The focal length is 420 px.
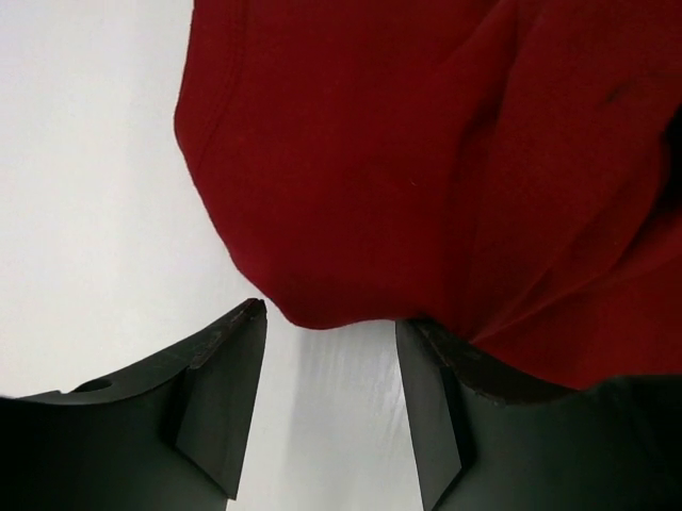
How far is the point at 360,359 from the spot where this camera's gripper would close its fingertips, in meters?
0.045

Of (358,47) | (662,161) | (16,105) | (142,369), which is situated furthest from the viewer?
(16,105)

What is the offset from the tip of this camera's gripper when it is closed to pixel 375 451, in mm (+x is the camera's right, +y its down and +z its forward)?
(20, 70, 39)

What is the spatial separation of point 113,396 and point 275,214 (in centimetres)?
8.6

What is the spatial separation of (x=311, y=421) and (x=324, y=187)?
116mm

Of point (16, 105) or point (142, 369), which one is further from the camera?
point (16, 105)

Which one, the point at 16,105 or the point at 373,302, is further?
the point at 16,105

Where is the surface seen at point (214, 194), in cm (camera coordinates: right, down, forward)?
(-4.7, -2.4, 15.0)

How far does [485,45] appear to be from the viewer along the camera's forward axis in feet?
0.381

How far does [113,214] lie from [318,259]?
0.449ft

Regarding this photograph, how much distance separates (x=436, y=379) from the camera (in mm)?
87

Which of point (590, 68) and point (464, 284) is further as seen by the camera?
point (464, 284)

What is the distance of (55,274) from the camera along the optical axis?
0.235 meters

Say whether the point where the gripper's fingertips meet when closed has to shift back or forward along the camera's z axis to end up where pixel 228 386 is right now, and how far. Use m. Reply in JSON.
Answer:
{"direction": "back", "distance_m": 0.038}

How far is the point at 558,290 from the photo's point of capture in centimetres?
11.5

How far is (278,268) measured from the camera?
5.64 inches

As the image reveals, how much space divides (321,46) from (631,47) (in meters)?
0.087

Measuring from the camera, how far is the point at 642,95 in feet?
0.319

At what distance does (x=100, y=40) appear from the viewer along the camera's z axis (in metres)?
0.200

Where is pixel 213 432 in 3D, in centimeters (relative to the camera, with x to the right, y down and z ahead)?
(-3.1, 4.1, 9.9)

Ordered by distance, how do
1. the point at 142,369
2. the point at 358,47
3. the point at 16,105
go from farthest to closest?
the point at 16,105, the point at 358,47, the point at 142,369

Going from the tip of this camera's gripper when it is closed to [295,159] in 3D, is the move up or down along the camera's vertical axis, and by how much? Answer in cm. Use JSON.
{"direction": "up", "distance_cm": 5.1}

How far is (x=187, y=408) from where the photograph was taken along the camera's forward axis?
8.2 cm

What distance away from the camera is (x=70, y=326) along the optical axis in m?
0.238

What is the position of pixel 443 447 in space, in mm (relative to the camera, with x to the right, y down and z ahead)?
(20, 37, 83)

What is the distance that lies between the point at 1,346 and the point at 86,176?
0.135m

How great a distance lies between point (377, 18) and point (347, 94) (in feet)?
0.083
